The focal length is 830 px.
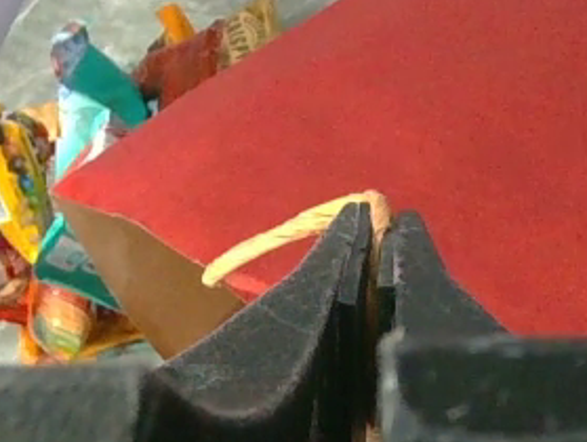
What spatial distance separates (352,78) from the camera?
0.900 feet

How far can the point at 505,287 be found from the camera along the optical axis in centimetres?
20.3

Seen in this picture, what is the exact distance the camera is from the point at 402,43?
0.943 feet

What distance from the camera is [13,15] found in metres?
0.800

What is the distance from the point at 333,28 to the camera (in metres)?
0.302

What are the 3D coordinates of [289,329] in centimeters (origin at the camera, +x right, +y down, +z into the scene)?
(0.0, 1.0, 8.2)

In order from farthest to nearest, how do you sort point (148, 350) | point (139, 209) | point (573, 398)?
1. point (148, 350)
2. point (139, 209)
3. point (573, 398)

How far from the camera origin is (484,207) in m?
0.224

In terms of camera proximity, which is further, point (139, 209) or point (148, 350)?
point (148, 350)

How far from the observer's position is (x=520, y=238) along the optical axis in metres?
0.215

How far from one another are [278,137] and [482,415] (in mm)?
228

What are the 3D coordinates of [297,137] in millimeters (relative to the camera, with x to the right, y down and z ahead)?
(2, -26, 256)

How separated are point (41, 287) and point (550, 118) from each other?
1.295 feet

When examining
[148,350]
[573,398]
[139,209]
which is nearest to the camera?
[573,398]

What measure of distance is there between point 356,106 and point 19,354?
1.623ft

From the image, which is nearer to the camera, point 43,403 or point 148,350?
point 43,403

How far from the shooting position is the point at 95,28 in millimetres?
697

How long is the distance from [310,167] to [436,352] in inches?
8.33

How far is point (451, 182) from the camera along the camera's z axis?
233 mm

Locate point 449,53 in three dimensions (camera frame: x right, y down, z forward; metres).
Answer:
(0.054, -0.058, 0.279)

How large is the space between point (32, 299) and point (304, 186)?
36.8cm

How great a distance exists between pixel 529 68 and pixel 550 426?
9.94 inches
